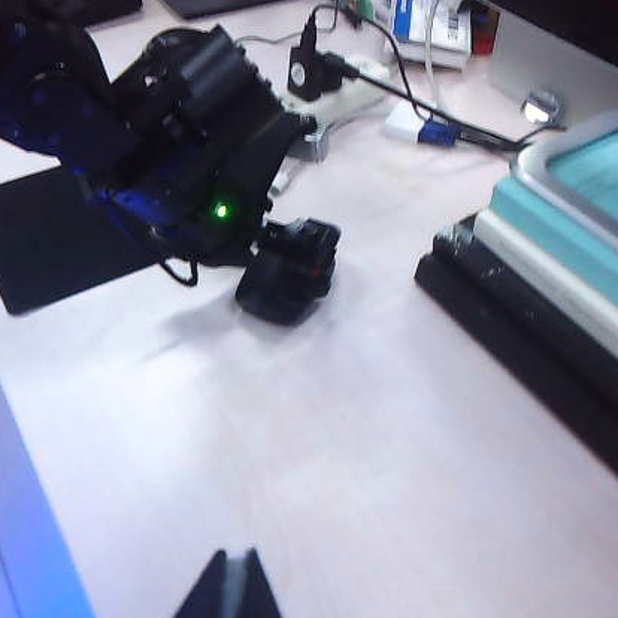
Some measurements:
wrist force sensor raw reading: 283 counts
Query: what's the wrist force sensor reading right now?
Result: The wrist force sensor reads 283 counts.
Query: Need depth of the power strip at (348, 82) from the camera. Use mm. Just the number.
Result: 724
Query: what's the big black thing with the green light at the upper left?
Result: a black robot arm
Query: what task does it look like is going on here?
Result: It's not clear from one frame, but a robot arm is positioned over a desk and nothing is clearly being gripped.
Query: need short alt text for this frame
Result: Black robot arm over a cluttered desk
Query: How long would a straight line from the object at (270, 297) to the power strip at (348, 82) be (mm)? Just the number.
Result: 326
